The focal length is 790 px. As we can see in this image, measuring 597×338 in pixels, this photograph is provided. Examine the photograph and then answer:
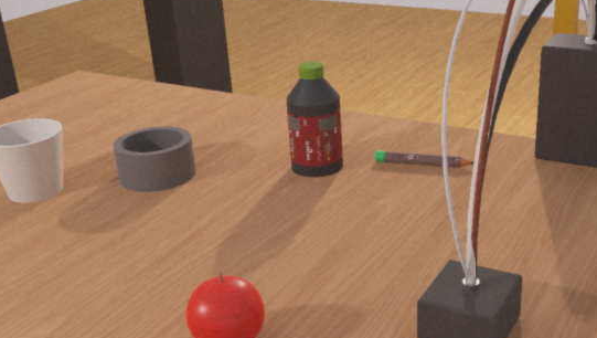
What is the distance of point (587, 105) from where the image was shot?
912 millimetres

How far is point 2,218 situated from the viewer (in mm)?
927

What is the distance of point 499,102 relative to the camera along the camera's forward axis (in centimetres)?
63.5

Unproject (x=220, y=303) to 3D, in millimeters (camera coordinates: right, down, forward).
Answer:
(-62, 107, 631)

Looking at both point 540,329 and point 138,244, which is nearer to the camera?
point 540,329

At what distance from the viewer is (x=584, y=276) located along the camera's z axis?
723mm

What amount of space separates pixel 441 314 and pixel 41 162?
0.54 metres

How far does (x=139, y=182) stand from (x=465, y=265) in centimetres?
46.8

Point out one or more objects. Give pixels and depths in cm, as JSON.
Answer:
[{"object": "cup", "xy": [28, 162], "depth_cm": 93.2}, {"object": "marker", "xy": [420, 159], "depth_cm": 97.2}, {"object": "bottle", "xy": [315, 124], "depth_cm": 94.1}]

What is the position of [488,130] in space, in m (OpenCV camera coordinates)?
(0.148, -0.030, 0.609)

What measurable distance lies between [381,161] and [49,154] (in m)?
0.40

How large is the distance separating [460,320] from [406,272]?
5.47 inches

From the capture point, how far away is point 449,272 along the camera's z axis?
66.7 centimetres

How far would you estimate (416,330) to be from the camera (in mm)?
667

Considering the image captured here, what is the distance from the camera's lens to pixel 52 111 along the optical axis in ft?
4.17

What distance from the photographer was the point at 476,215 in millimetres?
621

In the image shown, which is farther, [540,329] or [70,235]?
[70,235]
